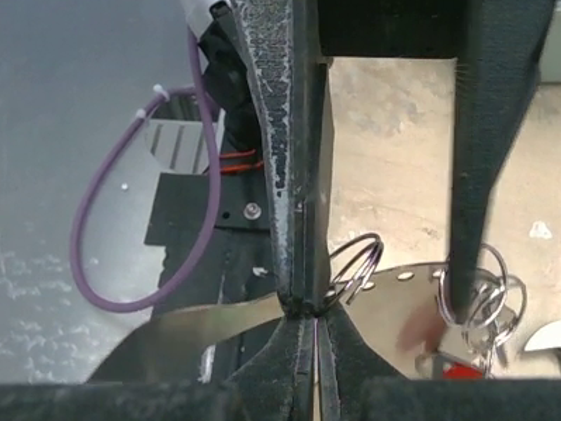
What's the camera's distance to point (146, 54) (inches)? 23.1 inches
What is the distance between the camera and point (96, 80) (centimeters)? 57.4 centimeters
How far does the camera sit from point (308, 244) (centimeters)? 13.0 centimeters
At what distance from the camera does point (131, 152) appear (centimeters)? 53.0 centimeters
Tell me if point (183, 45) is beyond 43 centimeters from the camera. Yes
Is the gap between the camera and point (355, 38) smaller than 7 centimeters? No
